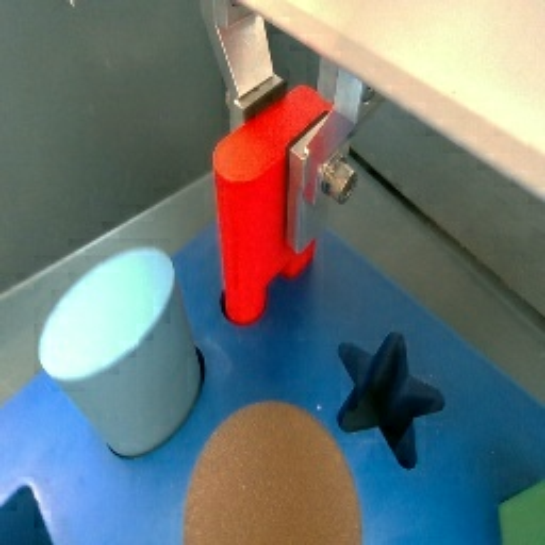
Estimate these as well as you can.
**Has the surface at (x=450, y=475) got more than 3.3 in of space between it and the camera?
A) Yes
B) No**
A)

**Camera-to-surface at (x=350, y=392) range?
A) 1.0 in
B) 5.5 in
C) 1.8 in
D) 3.1 in**
B)

**what's the real distance the surface at (x=450, y=475) to the surface at (x=58, y=341)
A) 8.1 in
B) 5.5 in**
B)

